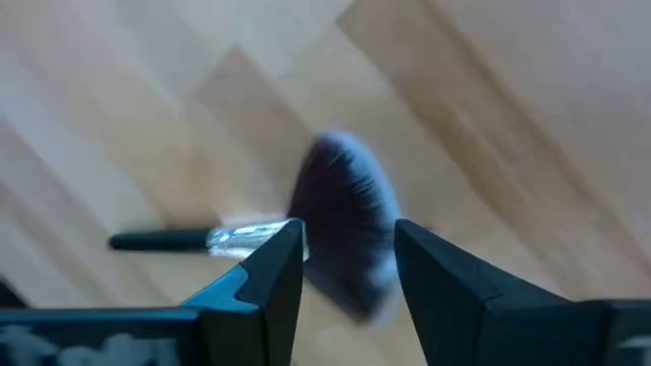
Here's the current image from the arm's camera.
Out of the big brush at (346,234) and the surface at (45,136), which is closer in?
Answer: The big brush at (346,234)
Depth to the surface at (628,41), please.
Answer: 3.2 in
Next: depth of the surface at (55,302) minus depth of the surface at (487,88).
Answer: 5.5 in
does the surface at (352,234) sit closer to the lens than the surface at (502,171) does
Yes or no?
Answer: No
